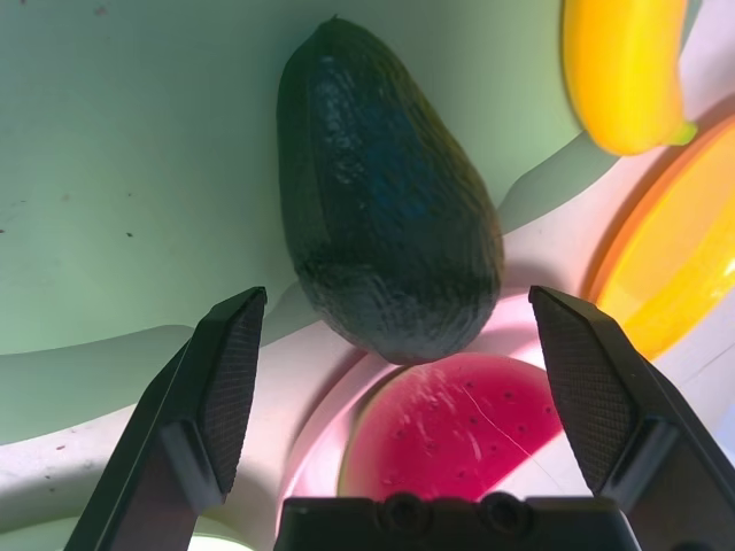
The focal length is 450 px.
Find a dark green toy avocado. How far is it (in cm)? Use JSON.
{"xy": [394, 241], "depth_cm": 11.1}
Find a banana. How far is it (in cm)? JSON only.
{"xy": [621, 43], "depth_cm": 14.6}
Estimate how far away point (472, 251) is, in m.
0.117
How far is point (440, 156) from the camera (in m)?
0.112
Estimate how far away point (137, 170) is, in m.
0.113
